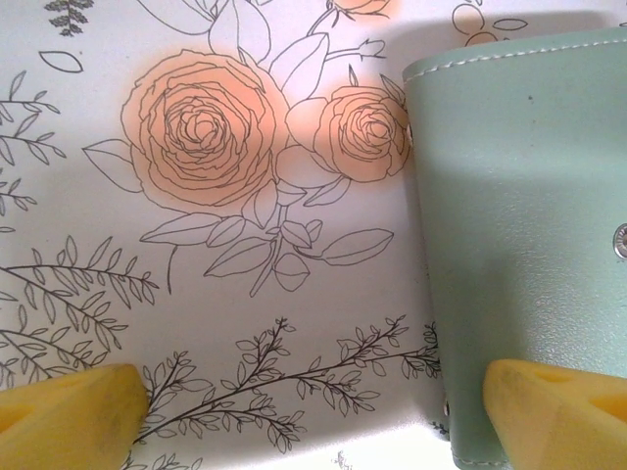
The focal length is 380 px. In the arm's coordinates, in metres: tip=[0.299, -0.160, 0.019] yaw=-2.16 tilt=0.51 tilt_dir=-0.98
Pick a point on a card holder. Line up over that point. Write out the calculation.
Card holder: pixel (519, 121)
Spot straight below the gripper: (318, 365)
Gap right in the picture ≈ 0.043 m
Gap up in the picture ≈ 0.060 m
Picture right, in the arm's axes = (cos(yaw), sin(yaw)) = (cos(-2.16), sin(-2.16)) = (-0.556, -0.831)
Picture up, in the arm's axes = (-sin(yaw), cos(yaw)) = (0.831, -0.556)
Move = gap right · picture right + gap up · picture up = 0.043 · (-0.556, -0.831) + 0.060 · (0.831, -0.556) = (0.026, -0.069) m
New position = tip + move = (0.299, -0.160) + (0.026, -0.069) = (0.325, -0.229) m
Length of the move = √(0.026² + (-0.069)²) = 0.074 m
Lined up before the move (within 0.02 m)? 0.074 ≥ 0.02, so no
